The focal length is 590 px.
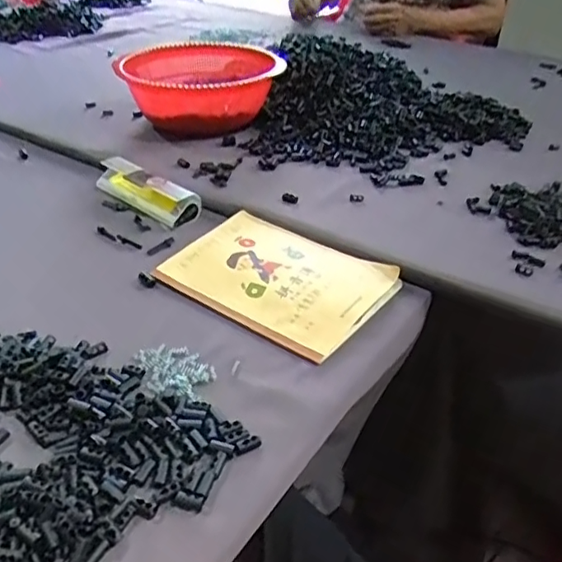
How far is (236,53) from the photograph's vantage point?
945 millimetres

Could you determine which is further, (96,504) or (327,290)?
(327,290)

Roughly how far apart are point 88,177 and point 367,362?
0.497 m

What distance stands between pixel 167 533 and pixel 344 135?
60.7 centimetres

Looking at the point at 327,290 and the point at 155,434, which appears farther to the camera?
the point at 327,290

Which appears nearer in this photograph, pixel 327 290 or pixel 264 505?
pixel 264 505

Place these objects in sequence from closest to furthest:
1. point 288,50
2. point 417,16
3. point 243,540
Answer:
point 243,540, point 288,50, point 417,16

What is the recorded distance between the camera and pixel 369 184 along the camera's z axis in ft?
2.387

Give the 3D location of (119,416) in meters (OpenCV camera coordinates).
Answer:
(-0.120, 0.100, 0.434)

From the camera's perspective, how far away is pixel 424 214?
67.2 centimetres

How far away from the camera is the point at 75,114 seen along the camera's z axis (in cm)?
99.9

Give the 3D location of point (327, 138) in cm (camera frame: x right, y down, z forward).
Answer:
(6.6, -20.0, 82.7)

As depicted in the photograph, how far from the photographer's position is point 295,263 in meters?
0.600

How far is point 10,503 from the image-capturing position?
37.6cm

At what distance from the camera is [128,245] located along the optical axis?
65.3 centimetres

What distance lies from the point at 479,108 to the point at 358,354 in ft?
1.776

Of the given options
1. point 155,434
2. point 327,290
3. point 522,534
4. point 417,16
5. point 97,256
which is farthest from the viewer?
point 417,16

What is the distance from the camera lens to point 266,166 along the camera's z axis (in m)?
0.784

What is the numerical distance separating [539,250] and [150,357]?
0.409 m

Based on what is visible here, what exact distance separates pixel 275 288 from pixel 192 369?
12.8 centimetres

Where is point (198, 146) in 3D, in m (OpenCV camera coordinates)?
(-0.118, -0.193, 0.839)

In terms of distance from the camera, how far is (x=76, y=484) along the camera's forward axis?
393 millimetres

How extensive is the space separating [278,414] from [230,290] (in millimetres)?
162
